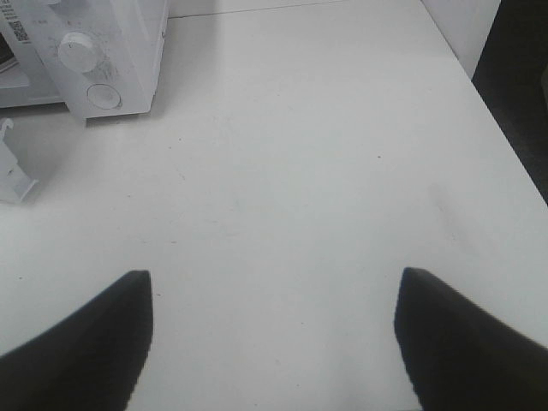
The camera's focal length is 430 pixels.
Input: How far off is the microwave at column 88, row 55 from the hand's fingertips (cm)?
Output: 40.2 cm
